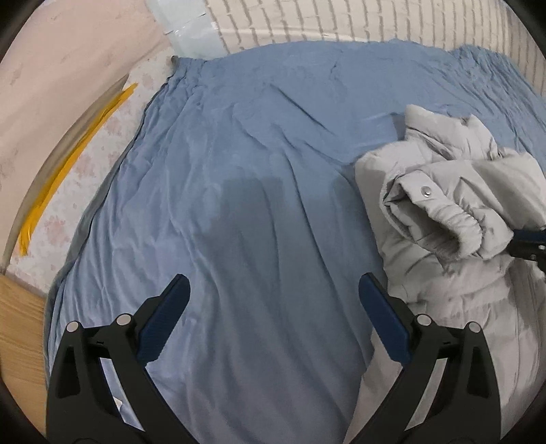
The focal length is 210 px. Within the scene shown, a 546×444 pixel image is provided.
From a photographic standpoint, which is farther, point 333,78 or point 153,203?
point 333,78

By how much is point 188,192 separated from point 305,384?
0.38 metres

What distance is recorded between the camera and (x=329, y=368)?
19.9 centimetres

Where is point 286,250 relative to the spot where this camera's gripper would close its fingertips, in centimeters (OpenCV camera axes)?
(1.8, 0.7, 15.9)

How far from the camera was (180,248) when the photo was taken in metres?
0.33

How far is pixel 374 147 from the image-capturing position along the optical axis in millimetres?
341

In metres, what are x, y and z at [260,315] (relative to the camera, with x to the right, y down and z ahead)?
(-0.017, 0.122, 0.251)

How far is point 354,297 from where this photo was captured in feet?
0.77

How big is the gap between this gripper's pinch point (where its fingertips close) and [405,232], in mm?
133

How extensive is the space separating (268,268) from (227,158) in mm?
248

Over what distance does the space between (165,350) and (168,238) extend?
0.19 meters

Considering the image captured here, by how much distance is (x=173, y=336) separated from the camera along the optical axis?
0.829 feet

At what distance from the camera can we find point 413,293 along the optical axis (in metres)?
0.17

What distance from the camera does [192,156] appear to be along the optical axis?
452 mm

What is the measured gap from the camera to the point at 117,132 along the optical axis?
0.55 m

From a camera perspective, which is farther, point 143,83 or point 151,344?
point 143,83

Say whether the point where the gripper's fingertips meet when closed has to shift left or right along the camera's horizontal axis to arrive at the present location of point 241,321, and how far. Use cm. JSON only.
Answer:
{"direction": "left", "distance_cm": 4.2}

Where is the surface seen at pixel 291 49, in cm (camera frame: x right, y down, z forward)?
(7.7, -73.8, 69.6)

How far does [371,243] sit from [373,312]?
187 mm

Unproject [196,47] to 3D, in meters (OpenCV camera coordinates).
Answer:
(-0.415, -0.928, 0.800)

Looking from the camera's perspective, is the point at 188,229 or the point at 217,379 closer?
the point at 217,379

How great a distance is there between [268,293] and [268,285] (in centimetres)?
1.0

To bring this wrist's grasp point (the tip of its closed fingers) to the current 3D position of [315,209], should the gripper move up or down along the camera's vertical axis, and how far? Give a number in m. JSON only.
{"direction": "up", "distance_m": 0.051}

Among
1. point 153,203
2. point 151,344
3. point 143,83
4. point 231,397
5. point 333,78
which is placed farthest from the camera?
point 143,83

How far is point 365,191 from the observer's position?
25.0 centimetres

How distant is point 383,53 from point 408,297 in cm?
88.7

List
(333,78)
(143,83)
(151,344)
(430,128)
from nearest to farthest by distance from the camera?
(151,344) → (430,128) → (333,78) → (143,83)
